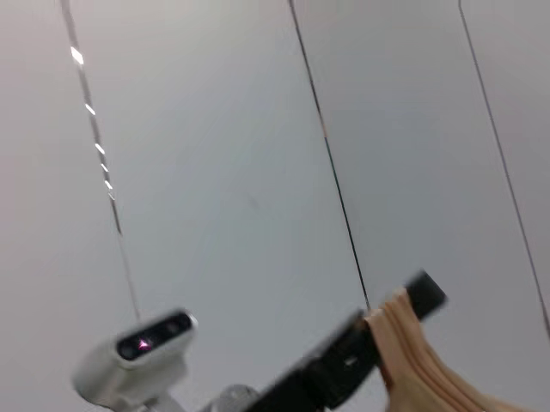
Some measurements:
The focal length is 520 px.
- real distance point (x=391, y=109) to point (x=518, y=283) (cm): 30.0
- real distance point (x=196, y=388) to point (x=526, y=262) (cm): 53.7
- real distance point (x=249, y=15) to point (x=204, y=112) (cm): 20.8
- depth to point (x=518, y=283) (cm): 61.2
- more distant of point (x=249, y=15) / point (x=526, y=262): point (x=249, y=15)
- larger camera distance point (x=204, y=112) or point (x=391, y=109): point (x=204, y=112)
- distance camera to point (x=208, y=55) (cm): 93.2
